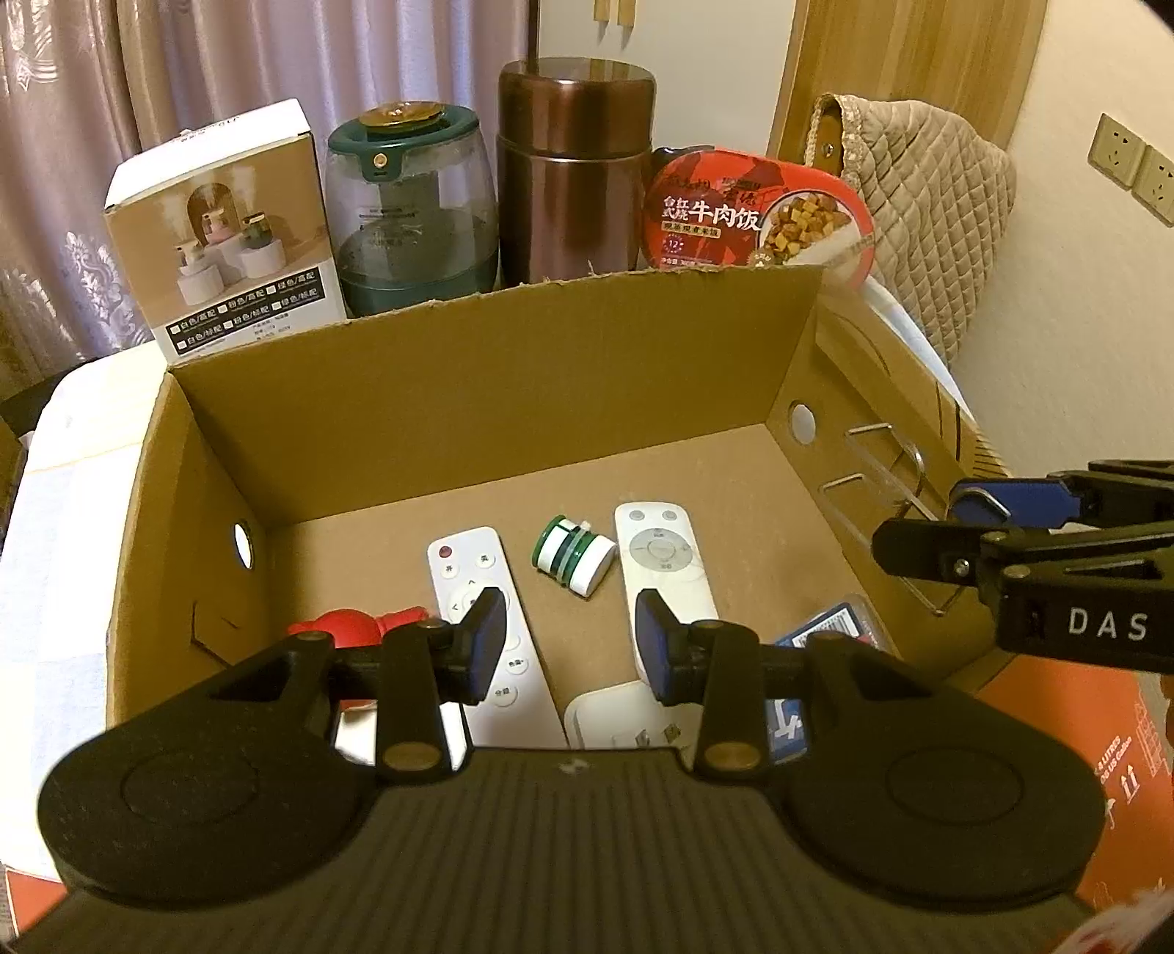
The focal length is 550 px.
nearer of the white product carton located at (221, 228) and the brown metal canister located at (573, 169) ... the white product carton
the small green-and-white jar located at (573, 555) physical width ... 3.7cm
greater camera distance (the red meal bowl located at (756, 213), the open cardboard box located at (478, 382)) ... the red meal bowl
